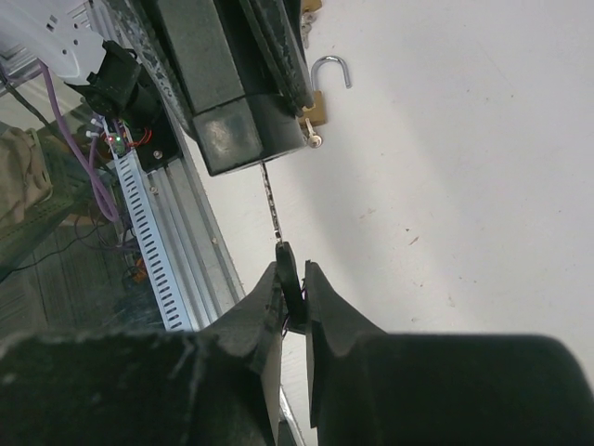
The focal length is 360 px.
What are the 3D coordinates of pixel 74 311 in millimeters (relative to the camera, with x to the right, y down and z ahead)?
(-825, 317, 1319)

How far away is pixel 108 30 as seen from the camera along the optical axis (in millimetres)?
665

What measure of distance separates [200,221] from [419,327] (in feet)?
1.10

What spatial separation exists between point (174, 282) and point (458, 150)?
435 millimetres

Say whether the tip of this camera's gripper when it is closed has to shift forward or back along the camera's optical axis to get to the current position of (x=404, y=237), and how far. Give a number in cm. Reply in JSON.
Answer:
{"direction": "forward", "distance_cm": 31.6}

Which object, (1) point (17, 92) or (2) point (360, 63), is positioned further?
(1) point (17, 92)

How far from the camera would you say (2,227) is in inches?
32.67

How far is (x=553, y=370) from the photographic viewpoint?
33 millimetres

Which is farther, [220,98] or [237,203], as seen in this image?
[237,203]

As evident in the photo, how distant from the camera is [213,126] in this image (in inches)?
3.67

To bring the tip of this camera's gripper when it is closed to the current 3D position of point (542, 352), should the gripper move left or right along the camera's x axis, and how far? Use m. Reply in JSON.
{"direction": "right", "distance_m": 0.025}

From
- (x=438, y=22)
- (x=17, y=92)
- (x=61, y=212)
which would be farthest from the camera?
(x=61, y=212)

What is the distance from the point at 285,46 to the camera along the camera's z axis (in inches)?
3.87

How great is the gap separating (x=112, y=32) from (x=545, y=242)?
77.7 cm

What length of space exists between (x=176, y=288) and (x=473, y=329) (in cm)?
39.7

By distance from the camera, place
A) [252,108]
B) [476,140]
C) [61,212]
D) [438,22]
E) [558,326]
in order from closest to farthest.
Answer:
[252,108] < [558,326] < [476,140] < [438,22] < [61,212]

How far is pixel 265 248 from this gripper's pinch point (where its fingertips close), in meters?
0.36

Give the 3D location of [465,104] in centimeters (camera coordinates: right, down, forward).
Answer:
(22.6, -16.4, 48.6)

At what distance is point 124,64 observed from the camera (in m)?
0.48

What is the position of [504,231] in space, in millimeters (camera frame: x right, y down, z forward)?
(253, 8, 440)

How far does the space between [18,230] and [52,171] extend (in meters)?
0.16

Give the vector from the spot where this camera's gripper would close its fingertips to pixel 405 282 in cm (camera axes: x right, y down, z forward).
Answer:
(13.5, 5.4, 30.3)

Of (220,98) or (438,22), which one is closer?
(220,98)

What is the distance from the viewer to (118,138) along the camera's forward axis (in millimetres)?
605

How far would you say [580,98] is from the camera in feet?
1.49

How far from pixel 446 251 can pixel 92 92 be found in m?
0.50

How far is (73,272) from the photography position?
1.35 meters
